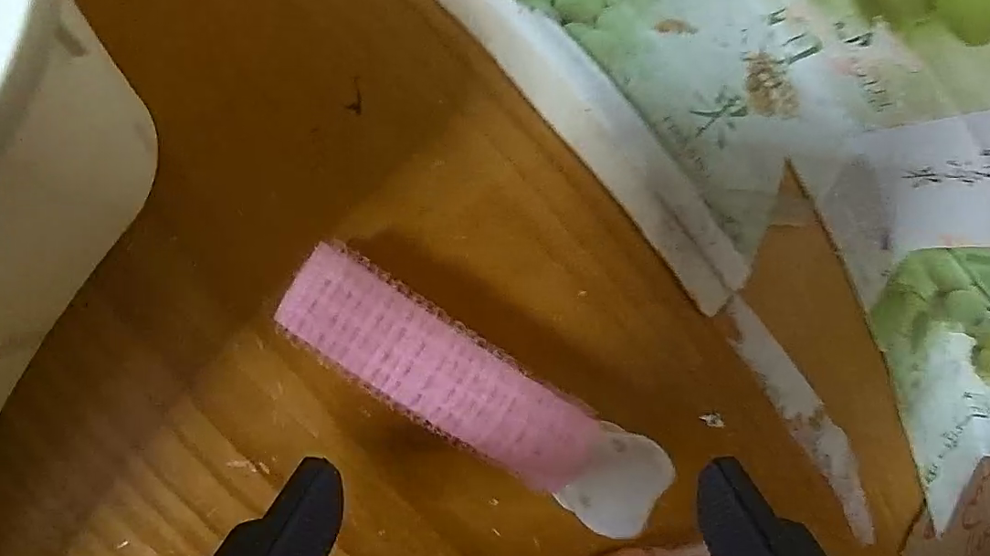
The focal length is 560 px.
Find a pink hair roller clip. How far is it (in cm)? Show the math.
Pixel: (441, 380)
Edge pixels: (445, 439), (501, 352)
Size in pixels = sqrt((501 - 445)^2 + (439 - 352)^2) = 103 px
True size: about 2.4 cm
Depth = focal length * true size / size in pixels = 560 * 2.4 / 103 = 13.0 cm
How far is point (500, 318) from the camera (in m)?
0.153
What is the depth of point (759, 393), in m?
0.183
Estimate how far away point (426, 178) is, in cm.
14.4
